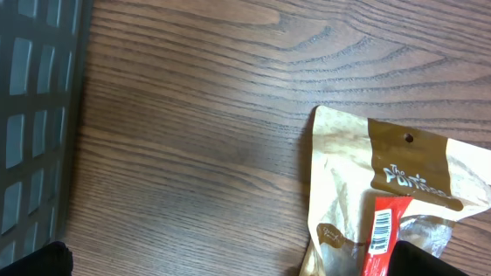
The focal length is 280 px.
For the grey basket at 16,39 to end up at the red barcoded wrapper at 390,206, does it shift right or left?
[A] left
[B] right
[B]

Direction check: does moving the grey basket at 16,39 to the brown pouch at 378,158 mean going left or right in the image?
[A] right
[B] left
[A]

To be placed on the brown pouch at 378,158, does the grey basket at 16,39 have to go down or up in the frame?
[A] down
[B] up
[A]

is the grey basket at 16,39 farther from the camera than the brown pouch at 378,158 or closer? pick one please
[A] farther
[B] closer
[B]

